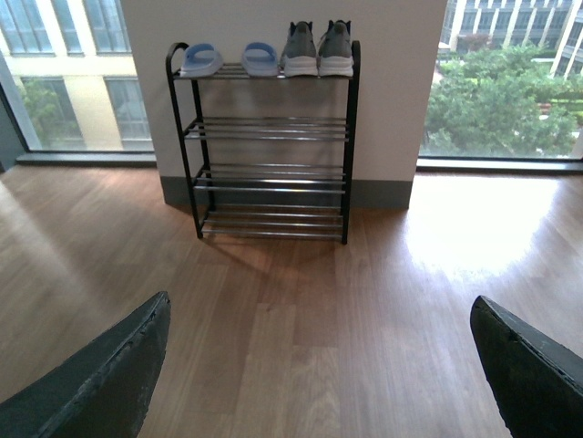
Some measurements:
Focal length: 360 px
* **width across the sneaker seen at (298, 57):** 8.1cm
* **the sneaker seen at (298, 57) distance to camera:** 91.9cm
